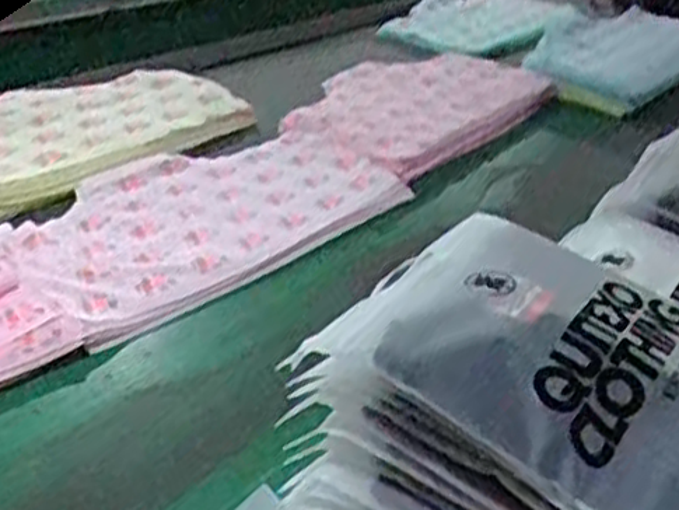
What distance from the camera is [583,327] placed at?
639mm

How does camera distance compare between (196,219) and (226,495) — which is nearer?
(226,495)

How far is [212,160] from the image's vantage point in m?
1.300

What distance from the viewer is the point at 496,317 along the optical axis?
636 millimetres

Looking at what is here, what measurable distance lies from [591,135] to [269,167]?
2.512 feet

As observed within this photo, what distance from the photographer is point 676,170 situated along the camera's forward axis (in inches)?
38.80

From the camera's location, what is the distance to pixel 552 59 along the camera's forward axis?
1873 millimetres

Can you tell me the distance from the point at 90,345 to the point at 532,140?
0.798m

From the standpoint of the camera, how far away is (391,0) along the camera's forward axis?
2.163 m

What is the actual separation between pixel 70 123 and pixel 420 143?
0.486 m

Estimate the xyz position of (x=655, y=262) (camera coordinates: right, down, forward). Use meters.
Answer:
(0.294, 0.007, 0.891)

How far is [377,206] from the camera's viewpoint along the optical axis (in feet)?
4.112

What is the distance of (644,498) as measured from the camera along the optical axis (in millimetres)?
555

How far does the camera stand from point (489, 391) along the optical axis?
59.4 centimetres

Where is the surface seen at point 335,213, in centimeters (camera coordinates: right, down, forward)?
(-0.5, -5.2, 121.9)

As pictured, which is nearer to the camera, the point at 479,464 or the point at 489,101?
the point at 479,464

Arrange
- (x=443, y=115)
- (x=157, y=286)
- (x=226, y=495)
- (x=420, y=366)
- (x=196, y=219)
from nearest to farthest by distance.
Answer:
(x=420, y=366) → (x=226, y=495) → (x=157, y=286) → (x=196, y=219) → (x=443, y=115)

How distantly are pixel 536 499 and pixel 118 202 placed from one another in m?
0.730

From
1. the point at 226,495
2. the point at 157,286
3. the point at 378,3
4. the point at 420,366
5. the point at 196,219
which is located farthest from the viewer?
the point at 378,3

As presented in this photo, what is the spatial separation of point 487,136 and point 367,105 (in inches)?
7.62

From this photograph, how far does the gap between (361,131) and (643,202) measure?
48.6cm

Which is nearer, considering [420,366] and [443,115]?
[420,366]

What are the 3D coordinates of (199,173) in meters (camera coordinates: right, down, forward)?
(-0.182, -0.106, 1.261)
